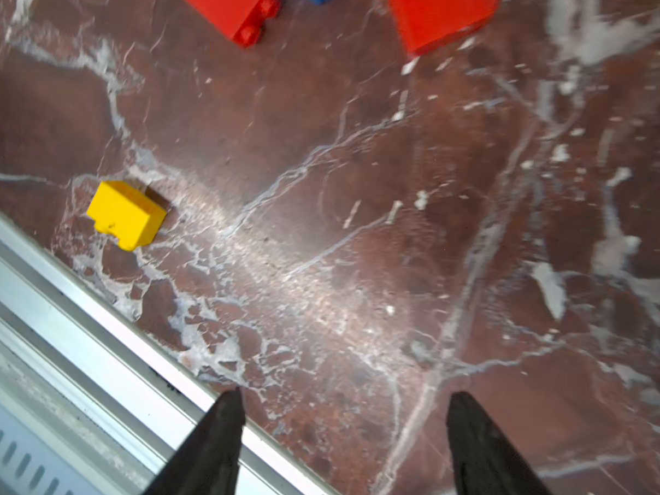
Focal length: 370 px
1. Which side of the photo is the yellow brick @ [126, 216] on, left or right?
left
2. Compared with the right side of the image, does the left side show less or more of the yellow brick @ [126, 216]?
more
